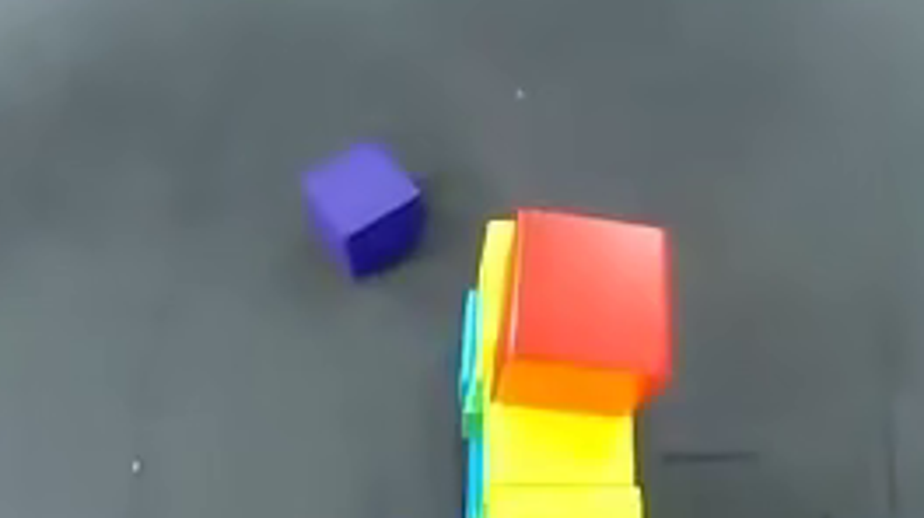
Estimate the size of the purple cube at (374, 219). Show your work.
Physical size ≈ 4.0 cm
Opposite edges: (343, 156), (395, 260)
Size in pixels = √((395 − 343)² + (260 − 156)²) = 116 px
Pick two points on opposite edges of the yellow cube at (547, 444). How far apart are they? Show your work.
Physical size ≈ 3.1 cm
Opposite edges: (484, 444), (631, 444)
Size in pixels = 631 − 484 = 147 px
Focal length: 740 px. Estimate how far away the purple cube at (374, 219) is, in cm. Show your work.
Depth = focal length × physical size / size in pixels = 740 × 4.0 / 116 = 25.5 cm
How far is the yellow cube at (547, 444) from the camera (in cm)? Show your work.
Depth = focal length × physical size / size in pixels = 740 × 3.1 / 147 = 15.6 cm
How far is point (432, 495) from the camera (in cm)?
23.6
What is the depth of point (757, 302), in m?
0.265
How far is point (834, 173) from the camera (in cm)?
28.8
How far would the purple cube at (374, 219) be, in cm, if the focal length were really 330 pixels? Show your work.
Depth = focal length × physical size / size in pixels = 330 × 4.0 / 116 = 11.4 cm
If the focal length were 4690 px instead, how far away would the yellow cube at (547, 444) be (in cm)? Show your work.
Depth = focal length × physical size / size in pixels = 4690 × 3.1 / 147 = 98.9 cm
